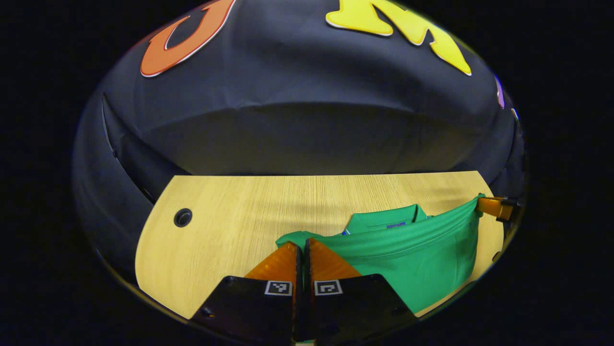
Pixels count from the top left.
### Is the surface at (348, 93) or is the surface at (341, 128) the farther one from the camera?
The surface at (341, 128).

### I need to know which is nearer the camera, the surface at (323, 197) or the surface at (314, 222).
The surface at (314, 222).

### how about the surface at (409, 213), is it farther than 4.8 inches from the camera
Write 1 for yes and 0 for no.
1

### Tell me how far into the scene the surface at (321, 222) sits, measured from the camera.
Roughly 9.1 inches.

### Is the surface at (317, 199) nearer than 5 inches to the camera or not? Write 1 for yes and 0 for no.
0

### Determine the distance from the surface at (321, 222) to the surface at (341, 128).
Roughly 6.5 inches.

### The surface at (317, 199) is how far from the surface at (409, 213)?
Roughly 6.7 inches.

